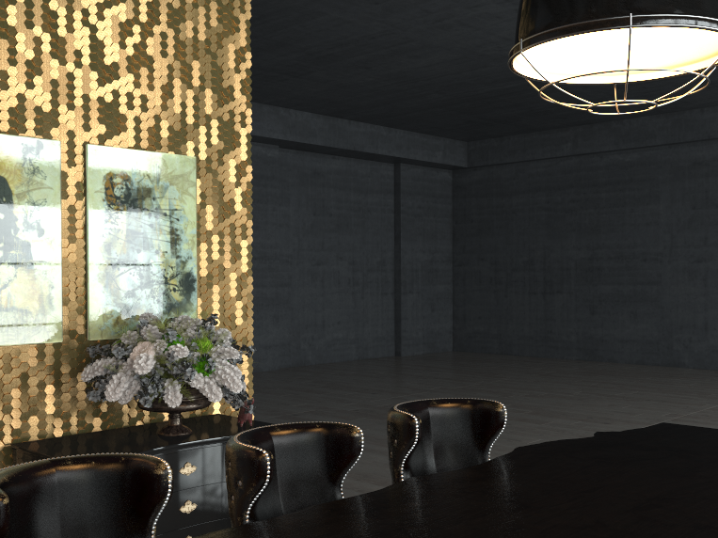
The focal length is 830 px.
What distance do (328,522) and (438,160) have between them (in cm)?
1468

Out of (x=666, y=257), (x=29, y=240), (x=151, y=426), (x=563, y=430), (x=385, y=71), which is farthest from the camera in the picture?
(x=666, y=257)

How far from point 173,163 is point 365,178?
36.7 feet

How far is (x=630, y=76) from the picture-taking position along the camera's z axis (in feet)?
8.51

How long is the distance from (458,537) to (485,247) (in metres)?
15.2

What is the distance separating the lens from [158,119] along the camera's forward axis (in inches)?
194

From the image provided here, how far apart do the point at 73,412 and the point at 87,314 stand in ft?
1.76

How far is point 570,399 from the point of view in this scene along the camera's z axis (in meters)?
10.6

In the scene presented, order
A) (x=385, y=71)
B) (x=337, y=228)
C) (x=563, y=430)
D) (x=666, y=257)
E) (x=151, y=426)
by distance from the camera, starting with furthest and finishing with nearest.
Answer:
(x=337, y=228), (x=666, y=257), (x=385, y=71), (x=563, y=430), (x=151, y=426)

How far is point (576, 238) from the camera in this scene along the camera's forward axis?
15.6 meters

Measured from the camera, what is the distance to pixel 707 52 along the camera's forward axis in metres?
2.40

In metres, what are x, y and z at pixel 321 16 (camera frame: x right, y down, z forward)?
(-0.40, -2.67, 8.90)

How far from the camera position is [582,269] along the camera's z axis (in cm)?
1552

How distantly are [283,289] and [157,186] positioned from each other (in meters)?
9.66

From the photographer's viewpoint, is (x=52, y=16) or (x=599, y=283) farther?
(x=599, y=283)

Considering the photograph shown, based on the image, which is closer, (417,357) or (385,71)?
(385,71)

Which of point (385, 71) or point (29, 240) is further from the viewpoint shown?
point (385, 71)

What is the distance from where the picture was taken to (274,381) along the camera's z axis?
41.3 ft

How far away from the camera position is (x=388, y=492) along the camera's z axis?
98.3 inches

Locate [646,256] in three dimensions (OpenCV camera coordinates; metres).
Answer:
(5.04, -0.22, 14.67)

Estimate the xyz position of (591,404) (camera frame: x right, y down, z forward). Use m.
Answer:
(2.83, 1.66, 10.15)

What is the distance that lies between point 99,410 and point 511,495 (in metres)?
2.87

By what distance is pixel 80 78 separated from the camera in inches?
180
